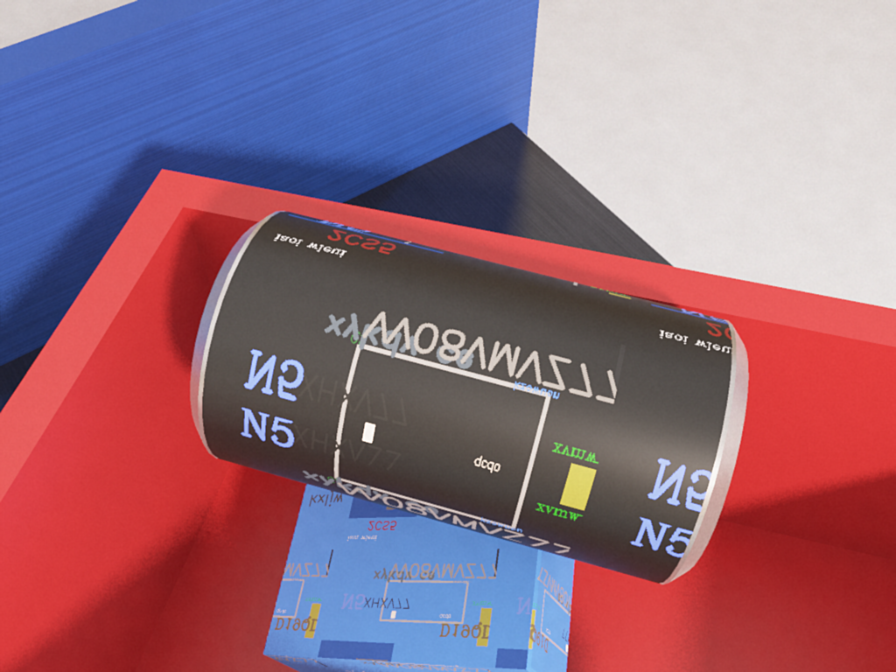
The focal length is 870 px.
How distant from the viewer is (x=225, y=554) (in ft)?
1.040

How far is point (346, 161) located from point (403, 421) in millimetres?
245

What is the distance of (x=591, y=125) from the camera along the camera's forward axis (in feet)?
5.450

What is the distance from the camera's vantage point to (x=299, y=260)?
19.9 cm

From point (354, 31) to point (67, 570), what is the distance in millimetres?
236

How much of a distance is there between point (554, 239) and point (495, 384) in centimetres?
23.6

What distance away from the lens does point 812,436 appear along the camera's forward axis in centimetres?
26.8

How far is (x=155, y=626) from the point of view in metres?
0.301

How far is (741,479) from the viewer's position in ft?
0.977

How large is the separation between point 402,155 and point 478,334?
0.843 feet

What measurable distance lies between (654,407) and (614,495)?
0.021 m

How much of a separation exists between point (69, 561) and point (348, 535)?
0.252ft

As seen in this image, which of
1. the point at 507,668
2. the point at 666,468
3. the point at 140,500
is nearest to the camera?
the point at 666,468

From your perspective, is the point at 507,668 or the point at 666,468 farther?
the point at 507,668

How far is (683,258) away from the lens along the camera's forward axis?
1.460m

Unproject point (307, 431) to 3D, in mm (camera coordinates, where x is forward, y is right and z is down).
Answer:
(195, -32, 22)

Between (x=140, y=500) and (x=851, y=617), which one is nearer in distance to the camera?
(x=140, y=500)

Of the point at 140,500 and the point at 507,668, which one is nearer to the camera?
the point at 507,668

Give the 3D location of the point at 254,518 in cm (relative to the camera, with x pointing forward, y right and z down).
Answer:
(32.5, -7.3, 6.8)

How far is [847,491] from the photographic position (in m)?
0.287

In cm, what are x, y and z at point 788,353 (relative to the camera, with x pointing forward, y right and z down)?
(24.0, 9.4, 0.5)

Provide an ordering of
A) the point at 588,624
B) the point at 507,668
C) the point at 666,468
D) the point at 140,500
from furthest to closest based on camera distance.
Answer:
1. the point at 588,624
2. the point at 140,500
3. the point at 507,668
4. the point at 666,468

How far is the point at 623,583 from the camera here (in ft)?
1.016
